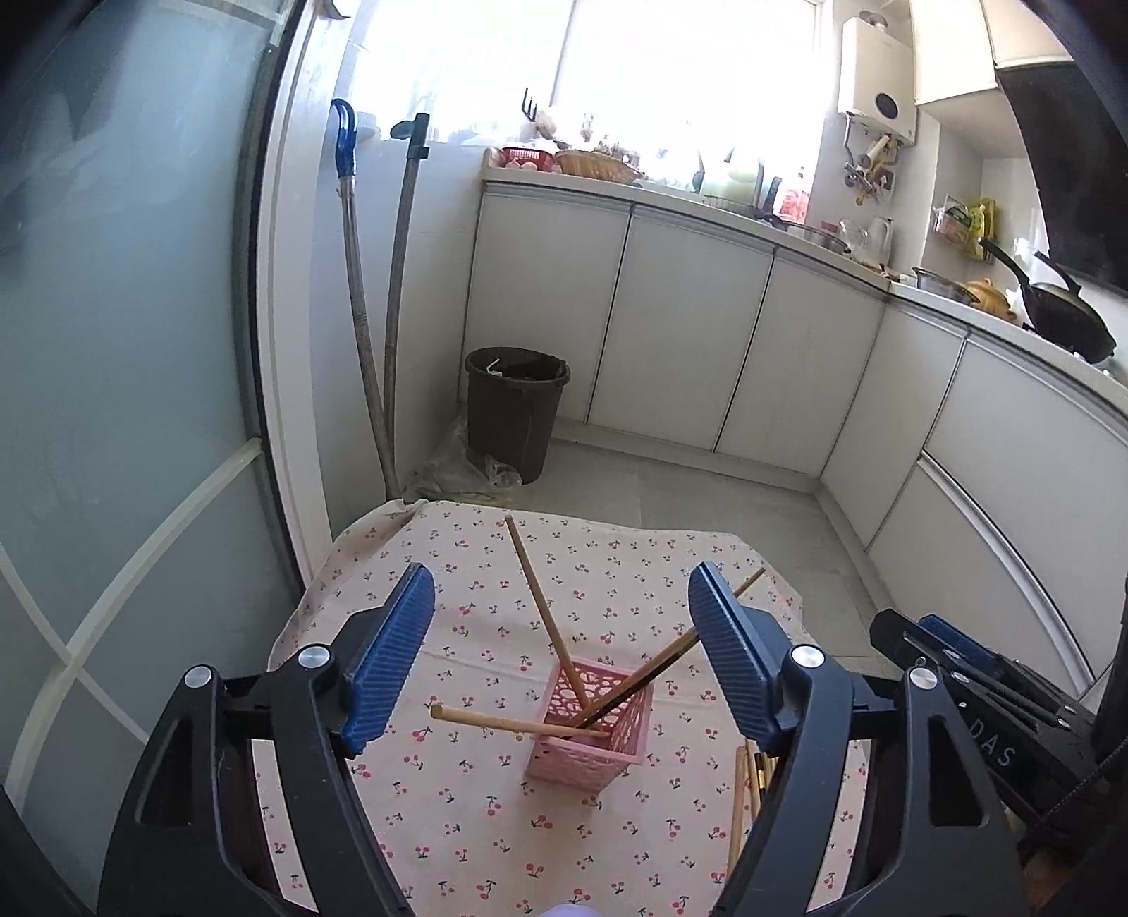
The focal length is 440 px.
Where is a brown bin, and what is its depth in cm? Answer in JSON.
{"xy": [515, 386], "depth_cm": 96.0}
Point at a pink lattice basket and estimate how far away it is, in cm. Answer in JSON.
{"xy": [577, 762], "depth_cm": 26.3}
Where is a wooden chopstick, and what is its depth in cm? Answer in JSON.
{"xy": [569, 676], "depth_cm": 30.2}
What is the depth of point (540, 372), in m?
1.167
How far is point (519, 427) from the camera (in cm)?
102.6
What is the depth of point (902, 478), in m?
0.860
